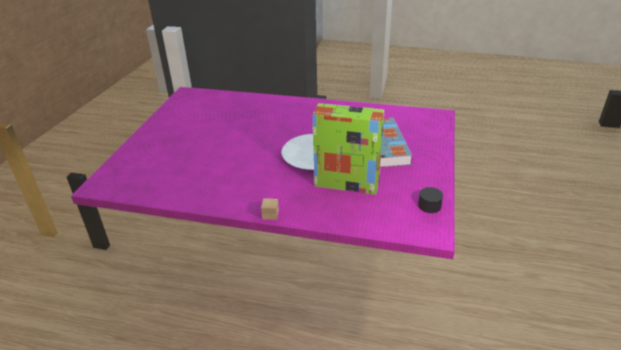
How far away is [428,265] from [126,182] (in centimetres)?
151.9

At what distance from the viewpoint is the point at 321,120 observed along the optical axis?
1.22 meters

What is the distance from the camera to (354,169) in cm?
128.3

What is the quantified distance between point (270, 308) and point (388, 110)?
105.0cm

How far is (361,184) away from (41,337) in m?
1.64

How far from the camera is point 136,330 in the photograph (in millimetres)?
2111

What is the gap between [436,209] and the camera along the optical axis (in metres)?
1.24

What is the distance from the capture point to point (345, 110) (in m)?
1.23

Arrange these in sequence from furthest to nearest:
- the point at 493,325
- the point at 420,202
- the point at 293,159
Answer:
1. the point at 493,325
2. the point at 293,159
3. the point at 420,202

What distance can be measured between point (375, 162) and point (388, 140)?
0.772 feet

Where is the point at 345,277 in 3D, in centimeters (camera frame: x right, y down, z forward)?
(16.3, 47.6, 232.8)

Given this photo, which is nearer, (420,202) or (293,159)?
(420,202)

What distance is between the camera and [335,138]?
4.073 feet

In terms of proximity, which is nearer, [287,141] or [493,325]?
[287,141]

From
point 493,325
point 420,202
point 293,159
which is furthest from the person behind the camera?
point 493,325

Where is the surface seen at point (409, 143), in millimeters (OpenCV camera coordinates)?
(299, -96, 1509)

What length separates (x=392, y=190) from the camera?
1323 mm

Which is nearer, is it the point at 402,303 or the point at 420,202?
the point at 420,202

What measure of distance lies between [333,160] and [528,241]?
162.6 cm

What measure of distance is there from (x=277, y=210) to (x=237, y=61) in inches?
63.55

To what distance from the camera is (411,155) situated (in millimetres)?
1403

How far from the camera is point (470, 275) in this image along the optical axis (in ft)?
7.60

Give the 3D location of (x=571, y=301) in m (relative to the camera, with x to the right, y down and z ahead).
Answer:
(1.137, 0.549, 2.186)
